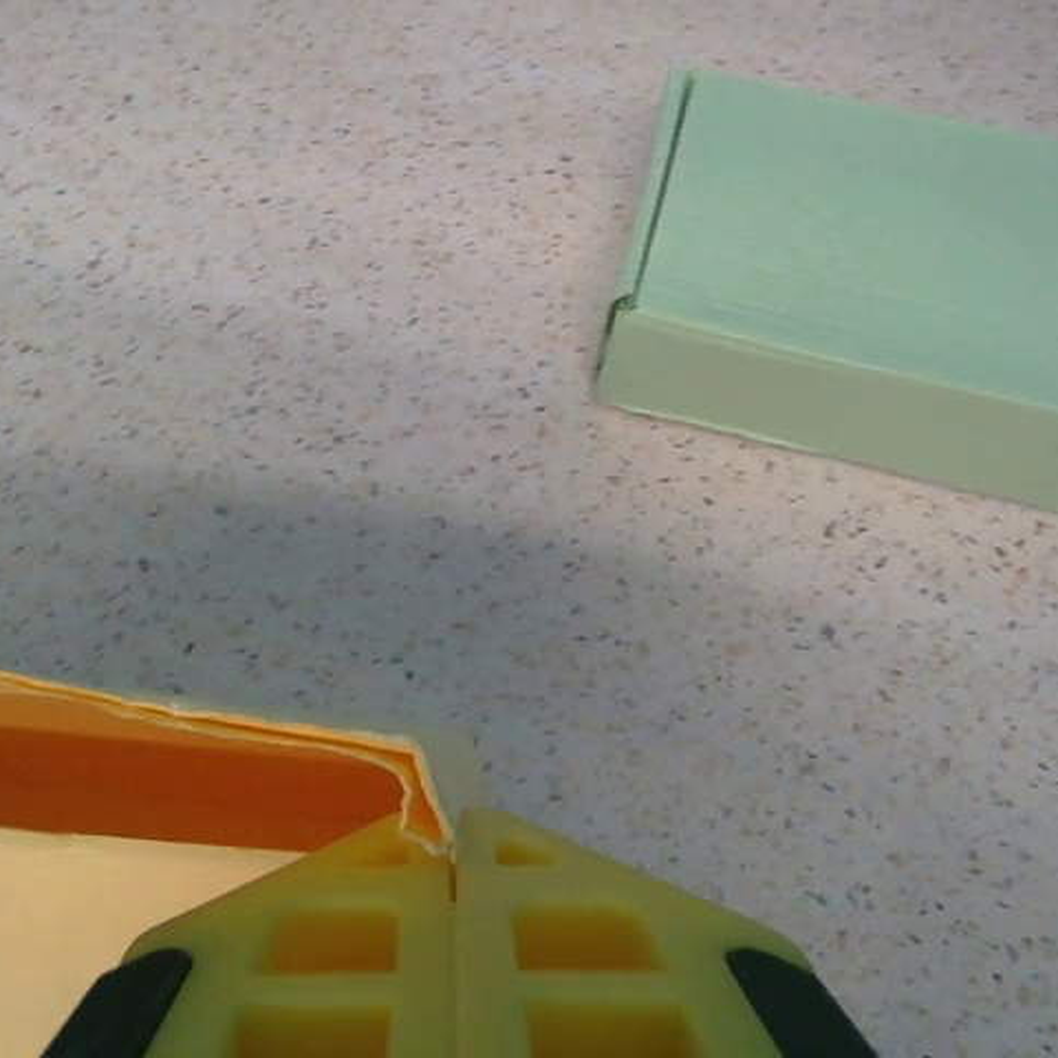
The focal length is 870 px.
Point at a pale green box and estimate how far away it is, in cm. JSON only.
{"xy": [882, 287], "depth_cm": 23.3}
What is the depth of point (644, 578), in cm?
24.0
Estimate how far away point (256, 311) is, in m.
0.283
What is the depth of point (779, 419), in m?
0.247
